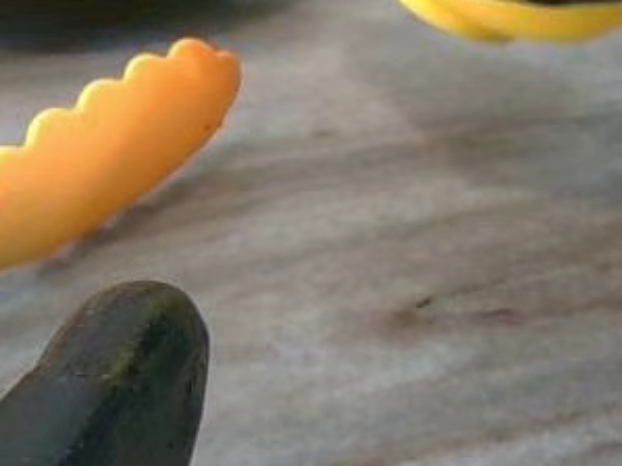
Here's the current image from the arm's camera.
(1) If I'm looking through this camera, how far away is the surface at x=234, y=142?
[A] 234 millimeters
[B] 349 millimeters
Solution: [A]
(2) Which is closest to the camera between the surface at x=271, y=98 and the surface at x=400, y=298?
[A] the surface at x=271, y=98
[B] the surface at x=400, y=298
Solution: [B]
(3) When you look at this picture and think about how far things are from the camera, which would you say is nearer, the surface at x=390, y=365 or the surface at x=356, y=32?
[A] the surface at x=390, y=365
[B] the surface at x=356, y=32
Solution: [A]
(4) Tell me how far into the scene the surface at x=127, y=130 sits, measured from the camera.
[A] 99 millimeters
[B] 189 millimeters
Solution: [B]
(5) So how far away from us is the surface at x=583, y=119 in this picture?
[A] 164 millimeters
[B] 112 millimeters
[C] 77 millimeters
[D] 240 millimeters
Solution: [D]
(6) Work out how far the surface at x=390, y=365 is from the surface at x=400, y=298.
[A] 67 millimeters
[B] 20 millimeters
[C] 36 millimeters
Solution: [B]
